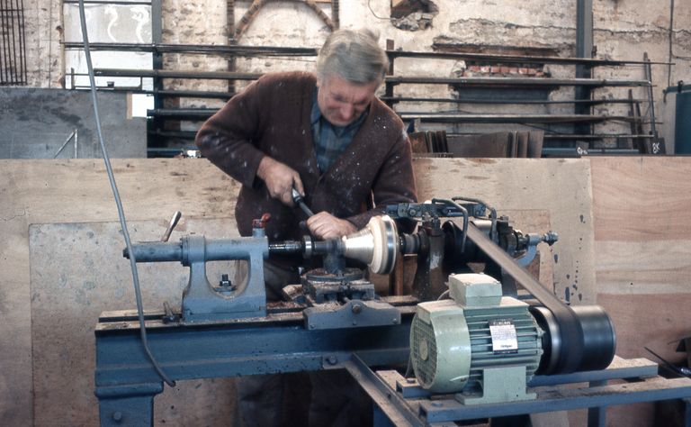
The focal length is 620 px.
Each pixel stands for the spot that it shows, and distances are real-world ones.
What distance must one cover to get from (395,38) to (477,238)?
3946 mm

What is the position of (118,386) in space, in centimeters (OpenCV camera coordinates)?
(-40, 31, 111)

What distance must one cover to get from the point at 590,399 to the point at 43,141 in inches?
127

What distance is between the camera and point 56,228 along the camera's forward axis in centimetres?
221

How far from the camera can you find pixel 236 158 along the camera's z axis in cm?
180

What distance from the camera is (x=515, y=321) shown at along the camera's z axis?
0.97m

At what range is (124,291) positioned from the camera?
7.43ft

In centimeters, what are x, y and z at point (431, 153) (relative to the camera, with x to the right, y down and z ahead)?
(36, -25, 260)

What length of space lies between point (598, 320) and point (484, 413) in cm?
24

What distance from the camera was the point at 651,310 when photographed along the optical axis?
267 cm

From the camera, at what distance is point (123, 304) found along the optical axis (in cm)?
227

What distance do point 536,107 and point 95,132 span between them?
3.46 meters

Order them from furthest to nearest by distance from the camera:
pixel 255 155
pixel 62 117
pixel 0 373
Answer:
pixel 62 117
pixel 0 373
pixel 255 155

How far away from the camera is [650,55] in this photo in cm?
541

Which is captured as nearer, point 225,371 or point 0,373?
point 225,371

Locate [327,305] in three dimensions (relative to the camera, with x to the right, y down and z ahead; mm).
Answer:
(-37, 183, 1239)

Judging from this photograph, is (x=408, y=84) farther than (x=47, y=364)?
Yes

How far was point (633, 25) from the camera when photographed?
535 centimetres

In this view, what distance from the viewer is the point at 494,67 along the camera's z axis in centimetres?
507

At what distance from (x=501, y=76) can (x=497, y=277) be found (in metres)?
4.13

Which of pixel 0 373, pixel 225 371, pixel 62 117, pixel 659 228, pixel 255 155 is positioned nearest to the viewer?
pixel 225 371

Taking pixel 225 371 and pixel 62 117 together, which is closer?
pixel 225 371

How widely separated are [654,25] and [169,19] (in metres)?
4.05
